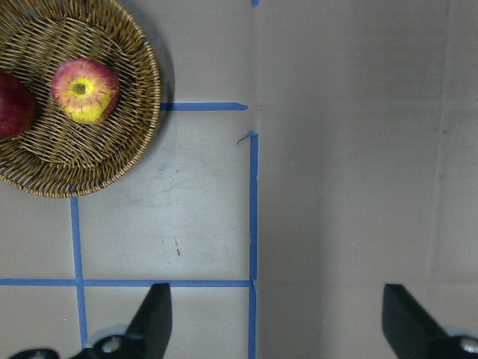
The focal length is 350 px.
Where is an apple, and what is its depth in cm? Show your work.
Position in the image: (85, 86)
Endpoints: (68, 115), (102, 64)
Size in the image = sqrt((102 - 68)^2 + (115 - 64)^2) = 61 px
Physical size: about 6.5 cm
Depth = focal length * physical size / size in the image = 350 * 6.5 / 61 = 37.3 cm
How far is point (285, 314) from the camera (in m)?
0.482
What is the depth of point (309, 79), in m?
0.430
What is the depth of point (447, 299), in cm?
47.9
